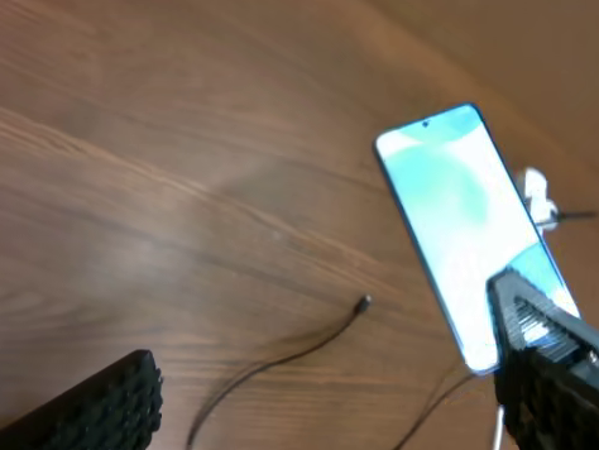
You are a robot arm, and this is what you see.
In this image, is the phone at pixel column 477, row 238 less than 0.09 m from the tips of the fingers? Return a boolean. false
